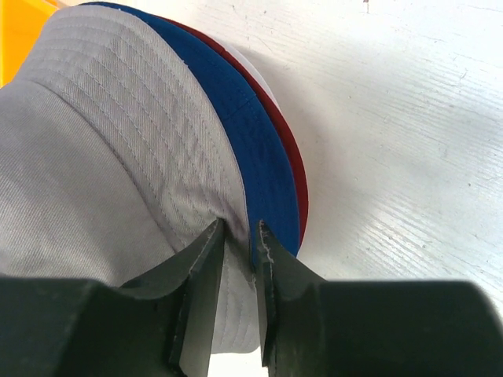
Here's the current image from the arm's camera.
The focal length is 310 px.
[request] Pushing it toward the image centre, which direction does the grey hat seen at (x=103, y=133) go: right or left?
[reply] right
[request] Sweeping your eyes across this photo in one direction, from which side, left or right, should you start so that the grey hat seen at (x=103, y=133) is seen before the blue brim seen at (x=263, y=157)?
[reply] left
